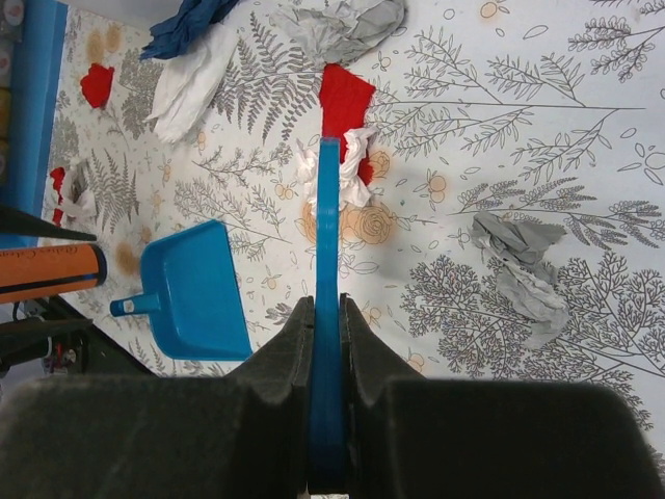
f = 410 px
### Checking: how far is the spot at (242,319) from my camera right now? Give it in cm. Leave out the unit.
36.3

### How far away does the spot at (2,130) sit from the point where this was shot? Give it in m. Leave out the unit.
0.590

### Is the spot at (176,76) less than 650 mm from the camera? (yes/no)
yes

